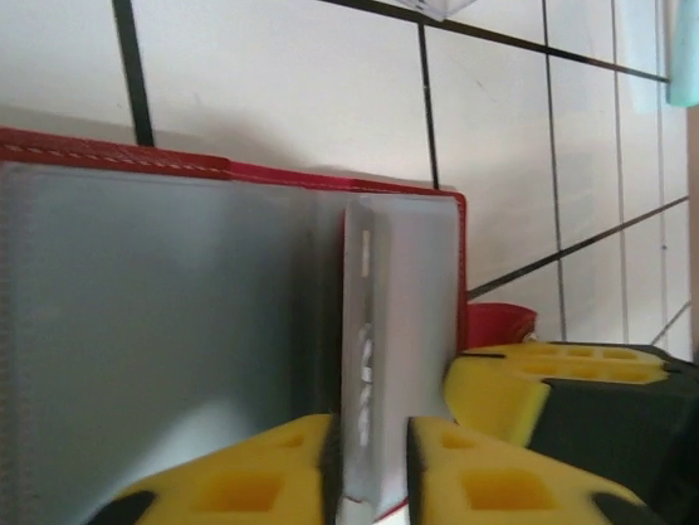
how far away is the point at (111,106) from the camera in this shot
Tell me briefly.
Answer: Close to 3.9 inches.
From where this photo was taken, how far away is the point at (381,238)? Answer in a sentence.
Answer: It's 5.4 inches away.
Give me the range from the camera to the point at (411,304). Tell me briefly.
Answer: Close to 5.9 inches.
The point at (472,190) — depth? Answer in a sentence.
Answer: I'd estimate 7.5 inches.
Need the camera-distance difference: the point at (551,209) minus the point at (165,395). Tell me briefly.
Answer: 5.3 inches.
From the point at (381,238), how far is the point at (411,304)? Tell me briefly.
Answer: Roughly 1.0 inches in a straight line.
